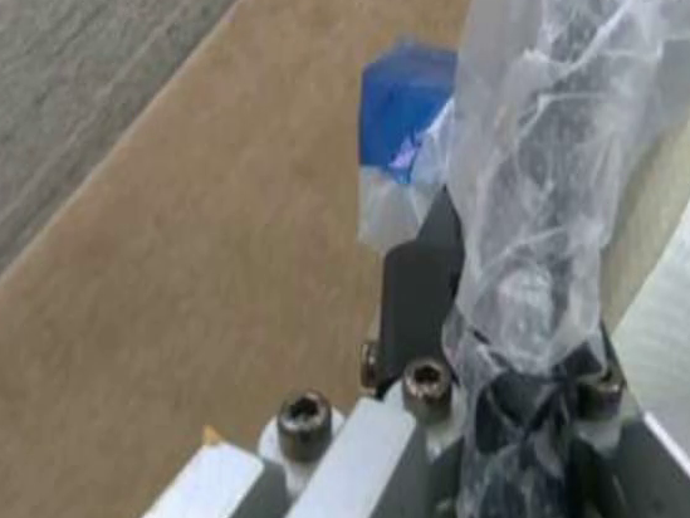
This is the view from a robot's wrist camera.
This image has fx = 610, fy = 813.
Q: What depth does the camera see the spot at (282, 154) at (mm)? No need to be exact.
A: 555
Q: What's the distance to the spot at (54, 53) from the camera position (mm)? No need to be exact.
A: 581
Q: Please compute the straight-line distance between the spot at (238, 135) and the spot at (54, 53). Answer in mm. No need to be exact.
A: 177
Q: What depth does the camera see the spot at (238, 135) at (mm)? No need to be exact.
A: 559
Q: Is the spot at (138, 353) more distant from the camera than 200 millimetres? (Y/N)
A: Y
